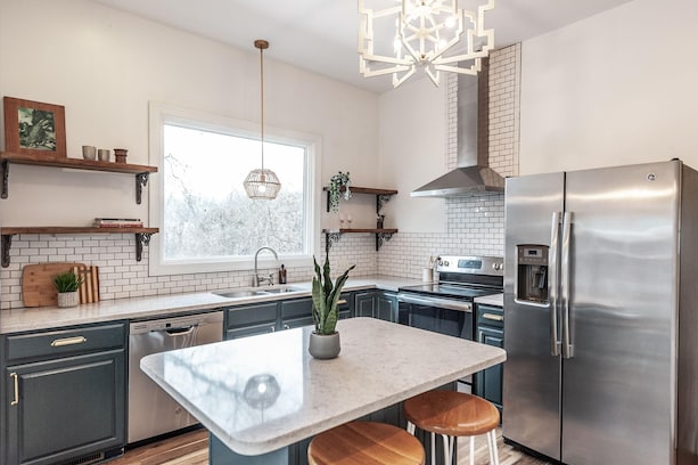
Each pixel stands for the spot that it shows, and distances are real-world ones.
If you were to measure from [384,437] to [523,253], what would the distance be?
1710 millimetres

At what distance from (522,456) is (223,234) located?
2935 millimetres

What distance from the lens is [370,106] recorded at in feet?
16.8

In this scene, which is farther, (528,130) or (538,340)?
(528,130)

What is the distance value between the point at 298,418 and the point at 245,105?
11.0 ft

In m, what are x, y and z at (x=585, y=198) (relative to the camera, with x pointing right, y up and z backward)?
(1.39, 0.20, -2.49)

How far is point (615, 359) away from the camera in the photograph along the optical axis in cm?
237

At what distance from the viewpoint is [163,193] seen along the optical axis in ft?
11.4

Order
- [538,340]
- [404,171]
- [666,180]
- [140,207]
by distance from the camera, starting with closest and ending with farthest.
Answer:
[666,180]
[538,340]
[140,207]
[404,171]

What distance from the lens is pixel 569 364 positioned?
8.37 ft

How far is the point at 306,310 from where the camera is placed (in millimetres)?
3714

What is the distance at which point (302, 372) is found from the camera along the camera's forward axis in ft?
5.26

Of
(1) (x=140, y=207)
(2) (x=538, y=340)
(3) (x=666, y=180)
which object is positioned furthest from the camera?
(1) (x=140, y=207)

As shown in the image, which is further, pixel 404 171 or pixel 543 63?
pixel 404 171

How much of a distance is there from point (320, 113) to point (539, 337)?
10.2 feet

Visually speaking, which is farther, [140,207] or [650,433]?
[140,207]

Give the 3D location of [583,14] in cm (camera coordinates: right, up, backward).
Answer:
(182, 170, -331)

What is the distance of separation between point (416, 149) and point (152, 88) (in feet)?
8.89

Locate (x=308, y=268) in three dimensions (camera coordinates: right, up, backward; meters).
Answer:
(-0.43, -0.38, -4.47)

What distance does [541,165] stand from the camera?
3668mm

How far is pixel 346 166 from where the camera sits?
190 inches

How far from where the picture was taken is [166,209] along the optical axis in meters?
3.57

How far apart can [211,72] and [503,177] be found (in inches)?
109
